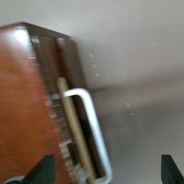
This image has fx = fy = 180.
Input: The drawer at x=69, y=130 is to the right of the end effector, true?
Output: nope
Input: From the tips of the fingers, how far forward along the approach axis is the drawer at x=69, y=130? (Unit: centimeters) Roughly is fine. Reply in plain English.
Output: Ignoring sideways offset, the drawer at x=69, y=130 is ahead of the fingertips along the gripper's axis by 8 centimeters.
